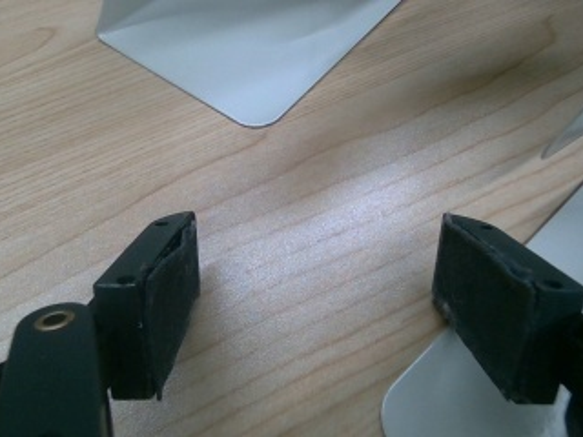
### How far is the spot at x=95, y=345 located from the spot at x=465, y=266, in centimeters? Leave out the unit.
7.0

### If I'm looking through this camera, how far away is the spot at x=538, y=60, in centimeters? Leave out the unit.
15.5

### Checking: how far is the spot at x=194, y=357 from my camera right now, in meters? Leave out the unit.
0.097

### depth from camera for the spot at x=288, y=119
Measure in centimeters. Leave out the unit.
13.7

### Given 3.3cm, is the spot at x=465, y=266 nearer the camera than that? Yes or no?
No

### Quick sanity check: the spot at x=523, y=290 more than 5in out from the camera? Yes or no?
No

